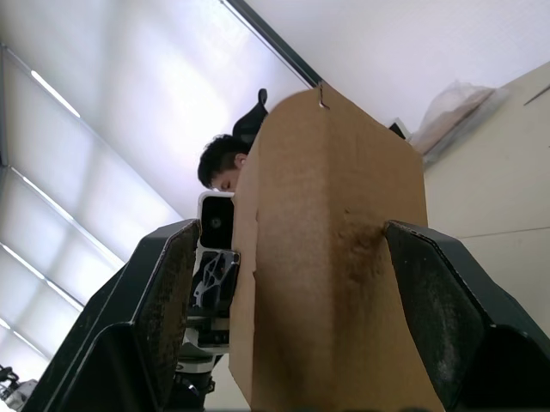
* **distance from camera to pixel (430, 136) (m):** 0.59
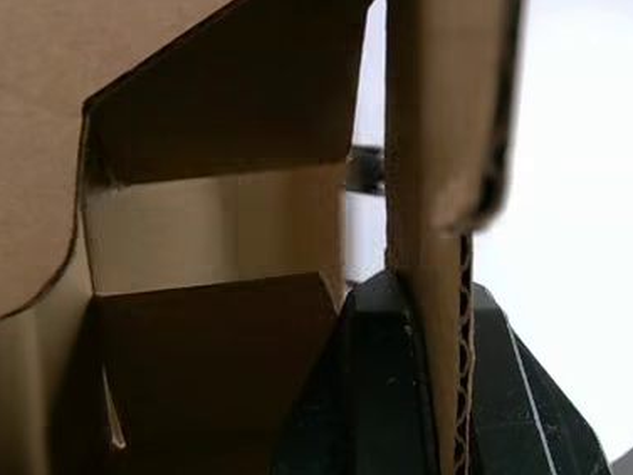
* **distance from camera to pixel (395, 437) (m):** 0.06
